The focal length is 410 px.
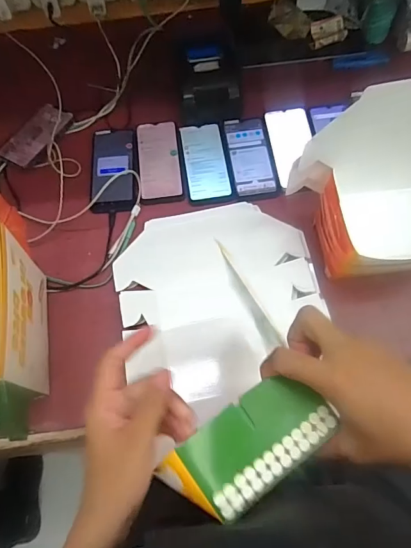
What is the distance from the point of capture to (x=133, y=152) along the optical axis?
28.28 inches

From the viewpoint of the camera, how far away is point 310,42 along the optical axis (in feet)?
2.71

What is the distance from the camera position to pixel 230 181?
2.264ft

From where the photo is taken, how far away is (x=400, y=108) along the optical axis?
48.9 cm

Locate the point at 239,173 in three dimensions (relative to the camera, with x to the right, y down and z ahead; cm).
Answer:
(5.7, -17.2, 69.6)

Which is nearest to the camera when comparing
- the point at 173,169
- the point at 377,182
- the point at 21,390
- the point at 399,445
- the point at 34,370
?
the point at 399,445

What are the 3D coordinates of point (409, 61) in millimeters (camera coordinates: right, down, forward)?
(415, -432, 831)

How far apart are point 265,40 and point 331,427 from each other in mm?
932

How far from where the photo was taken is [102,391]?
316 mm

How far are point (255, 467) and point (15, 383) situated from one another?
0.28 m

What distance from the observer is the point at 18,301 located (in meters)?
0.47

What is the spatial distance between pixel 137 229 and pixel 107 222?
0.172 feet

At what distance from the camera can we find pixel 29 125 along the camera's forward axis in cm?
72.5

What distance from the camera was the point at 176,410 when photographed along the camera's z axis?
0.31 m

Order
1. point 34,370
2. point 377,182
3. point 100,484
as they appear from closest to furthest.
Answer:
point 100,484
point 34,370
point 377,182

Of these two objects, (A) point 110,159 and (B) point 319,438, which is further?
(A) point 110,159

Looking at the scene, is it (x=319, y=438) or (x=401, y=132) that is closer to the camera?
(x=319, y=438)

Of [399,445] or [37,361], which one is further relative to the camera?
[37,361]

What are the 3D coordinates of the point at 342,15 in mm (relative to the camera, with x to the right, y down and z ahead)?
(280, -530, 837)

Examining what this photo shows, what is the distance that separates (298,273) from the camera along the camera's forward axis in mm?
616

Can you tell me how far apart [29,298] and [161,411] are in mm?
291

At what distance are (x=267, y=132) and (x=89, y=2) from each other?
0.40 m

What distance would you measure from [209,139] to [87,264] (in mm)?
305
